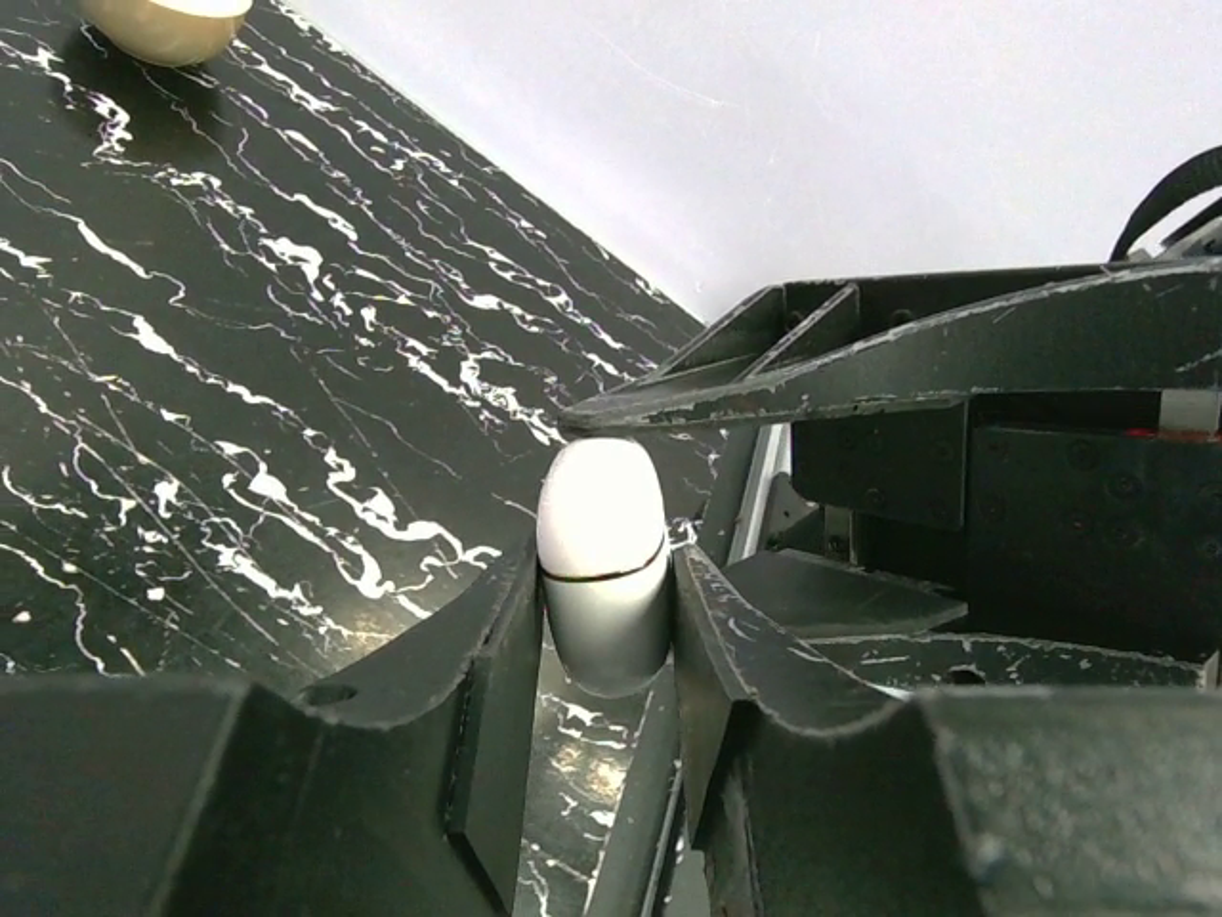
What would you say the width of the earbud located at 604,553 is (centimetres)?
2.2cm.
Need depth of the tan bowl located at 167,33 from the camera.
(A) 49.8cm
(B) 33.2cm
A
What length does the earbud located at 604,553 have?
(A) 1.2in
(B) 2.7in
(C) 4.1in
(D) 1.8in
D
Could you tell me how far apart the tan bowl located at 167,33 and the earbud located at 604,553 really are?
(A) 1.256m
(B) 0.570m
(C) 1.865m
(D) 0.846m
B
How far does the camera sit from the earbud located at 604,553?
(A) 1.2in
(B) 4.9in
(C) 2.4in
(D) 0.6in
B
